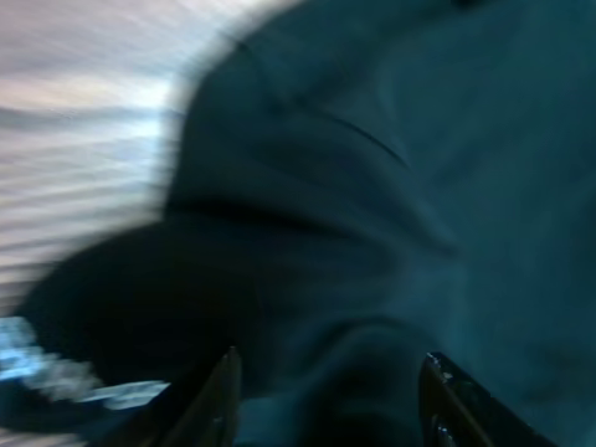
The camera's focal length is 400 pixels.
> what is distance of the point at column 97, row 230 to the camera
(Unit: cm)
Estimated at 13 cm.
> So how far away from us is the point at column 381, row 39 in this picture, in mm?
I'd say 149 mm.
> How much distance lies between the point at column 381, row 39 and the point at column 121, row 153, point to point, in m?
About 0.10 m.
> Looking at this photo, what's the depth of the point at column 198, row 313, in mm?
Depth: 129 mm.
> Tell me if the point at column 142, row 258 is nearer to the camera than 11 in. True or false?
true
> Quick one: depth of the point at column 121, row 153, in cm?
Estimated at 13 cm.
